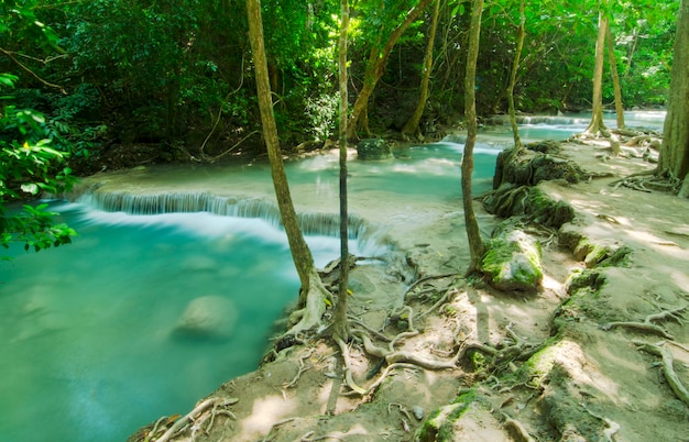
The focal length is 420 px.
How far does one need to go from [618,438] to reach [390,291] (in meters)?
3.79

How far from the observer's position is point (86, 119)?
13070 millimetres

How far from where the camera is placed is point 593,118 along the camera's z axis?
541 inches

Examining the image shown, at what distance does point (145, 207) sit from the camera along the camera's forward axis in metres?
10.3

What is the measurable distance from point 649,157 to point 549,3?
4611 millimetres

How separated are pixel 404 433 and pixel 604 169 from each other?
8920 mm

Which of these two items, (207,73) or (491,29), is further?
(491,29)

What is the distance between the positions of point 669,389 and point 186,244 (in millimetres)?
8271

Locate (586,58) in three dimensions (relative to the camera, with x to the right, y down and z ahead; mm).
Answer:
(13362, -8979, 23484)

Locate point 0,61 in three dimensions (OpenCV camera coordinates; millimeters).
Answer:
(-8512, -3963, 10508)

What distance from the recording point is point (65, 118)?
1025 cm

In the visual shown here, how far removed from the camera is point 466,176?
187 inches

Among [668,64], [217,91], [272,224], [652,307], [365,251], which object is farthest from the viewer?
[668,64]

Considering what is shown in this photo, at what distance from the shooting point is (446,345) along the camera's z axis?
3945 millimetres

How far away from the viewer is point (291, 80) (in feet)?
45.9

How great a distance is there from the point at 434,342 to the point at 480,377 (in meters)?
0.69

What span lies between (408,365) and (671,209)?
5664mm

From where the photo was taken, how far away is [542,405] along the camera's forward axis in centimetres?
258

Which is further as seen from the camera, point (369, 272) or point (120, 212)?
point (120, 212)

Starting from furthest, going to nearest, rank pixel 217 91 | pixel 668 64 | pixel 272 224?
1. pixel 668 64
2. pixel 217 91
3. pixel 272 224

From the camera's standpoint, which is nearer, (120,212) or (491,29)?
(120,212)

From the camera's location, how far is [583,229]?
5.73 m

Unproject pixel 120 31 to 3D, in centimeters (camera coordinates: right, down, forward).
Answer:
(-532, -451, 1009)
